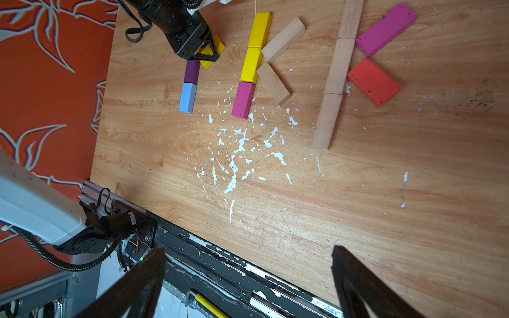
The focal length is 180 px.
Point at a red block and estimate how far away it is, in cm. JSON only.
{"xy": [368, 77], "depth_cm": 24.1}
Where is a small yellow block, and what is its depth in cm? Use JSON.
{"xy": [253, 55], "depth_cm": 32.9}
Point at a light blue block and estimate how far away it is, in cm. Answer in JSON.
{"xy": [188, 96], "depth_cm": 39.9}
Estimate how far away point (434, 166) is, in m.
0.215
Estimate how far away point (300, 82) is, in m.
0.299
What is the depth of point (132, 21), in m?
0.564
